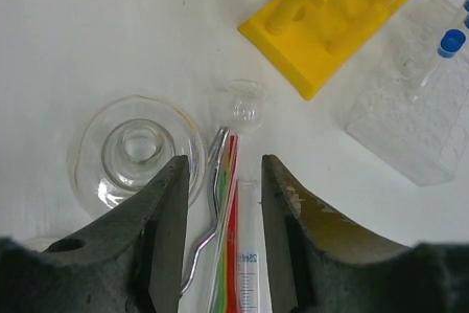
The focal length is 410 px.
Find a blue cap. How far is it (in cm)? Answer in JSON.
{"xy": [454, 38], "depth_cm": 25.5}
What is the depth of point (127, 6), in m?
0.305
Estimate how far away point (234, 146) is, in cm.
28.5
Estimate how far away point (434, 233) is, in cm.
30.4
